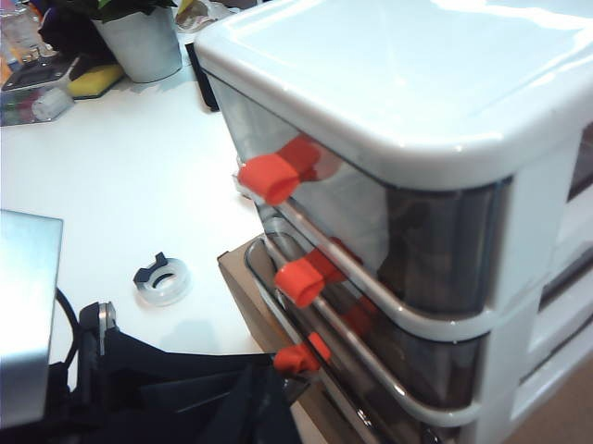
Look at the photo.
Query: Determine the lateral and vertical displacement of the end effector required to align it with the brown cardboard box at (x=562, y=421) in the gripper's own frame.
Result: right: 4.6 inches and down: 3.3 inches
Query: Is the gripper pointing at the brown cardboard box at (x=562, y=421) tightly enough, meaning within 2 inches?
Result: nope
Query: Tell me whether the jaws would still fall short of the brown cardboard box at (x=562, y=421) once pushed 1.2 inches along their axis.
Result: yep
